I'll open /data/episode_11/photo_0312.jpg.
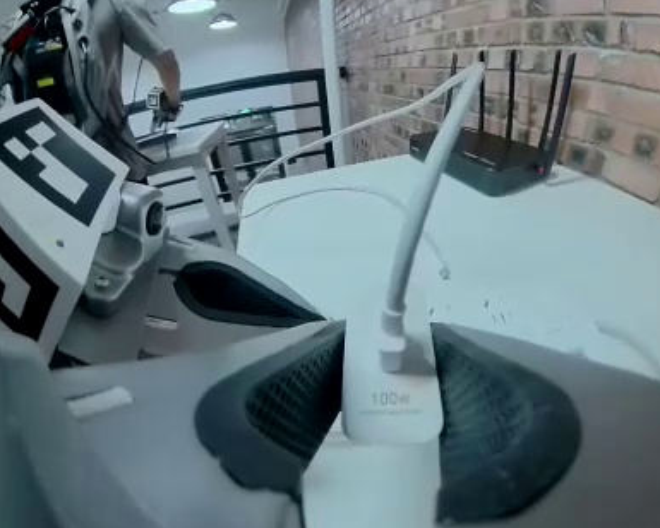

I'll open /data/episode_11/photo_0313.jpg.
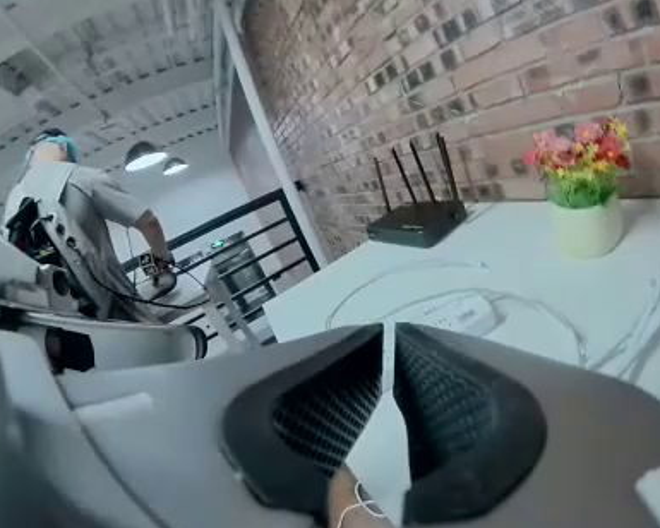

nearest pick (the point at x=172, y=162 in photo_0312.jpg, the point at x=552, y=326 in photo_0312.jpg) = point at x=552, y=326 in photo_0312.jpg
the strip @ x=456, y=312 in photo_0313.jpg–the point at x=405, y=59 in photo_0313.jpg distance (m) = 0.658
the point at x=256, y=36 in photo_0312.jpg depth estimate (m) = 3.483
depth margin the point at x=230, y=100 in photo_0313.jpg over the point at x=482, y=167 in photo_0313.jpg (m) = 2.301
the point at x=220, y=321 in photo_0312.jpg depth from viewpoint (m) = 0.132
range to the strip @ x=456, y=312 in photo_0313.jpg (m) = 0.314
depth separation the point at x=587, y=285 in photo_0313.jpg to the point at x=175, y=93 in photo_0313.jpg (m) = 2.428
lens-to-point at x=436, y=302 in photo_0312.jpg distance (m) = 0.214
